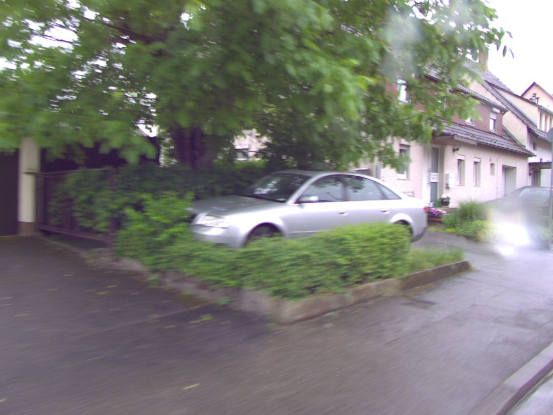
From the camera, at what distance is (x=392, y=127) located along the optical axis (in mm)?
9434

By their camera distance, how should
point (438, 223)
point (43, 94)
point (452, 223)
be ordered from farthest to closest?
point (438, 223), point (452, 223), point (43, 94)

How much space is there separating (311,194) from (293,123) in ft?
4.23

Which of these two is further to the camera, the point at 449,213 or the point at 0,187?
the point at 449,213

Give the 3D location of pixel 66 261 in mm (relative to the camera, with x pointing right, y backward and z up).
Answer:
(-3497, -7336, -869)

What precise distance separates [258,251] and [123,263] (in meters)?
2.58

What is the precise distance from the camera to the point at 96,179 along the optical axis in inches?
285

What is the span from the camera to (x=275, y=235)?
571 centimetres

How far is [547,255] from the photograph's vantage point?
1082 cm

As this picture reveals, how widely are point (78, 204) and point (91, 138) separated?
2213 millimetres

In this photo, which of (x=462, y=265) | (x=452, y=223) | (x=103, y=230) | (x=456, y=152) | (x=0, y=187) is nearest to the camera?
(x=103, y=230)

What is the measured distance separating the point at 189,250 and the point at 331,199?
2.63m

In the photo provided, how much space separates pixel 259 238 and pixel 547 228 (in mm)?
9735

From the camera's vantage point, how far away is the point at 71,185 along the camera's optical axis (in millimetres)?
7851

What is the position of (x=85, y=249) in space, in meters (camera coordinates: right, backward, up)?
(-3.46, -8.02, -0.74)

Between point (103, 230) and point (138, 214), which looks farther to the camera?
point (103, 230)

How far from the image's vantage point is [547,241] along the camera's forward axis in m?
12.3

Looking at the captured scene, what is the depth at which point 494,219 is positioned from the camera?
1260cm

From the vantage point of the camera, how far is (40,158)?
10083 millimetres

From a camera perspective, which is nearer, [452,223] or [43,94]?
[43,94]

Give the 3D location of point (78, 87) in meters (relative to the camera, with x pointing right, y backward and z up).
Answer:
(-2.90, -6.40, 1.69)

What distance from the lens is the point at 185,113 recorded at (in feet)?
20.3

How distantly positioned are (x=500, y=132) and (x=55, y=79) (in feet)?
70.1
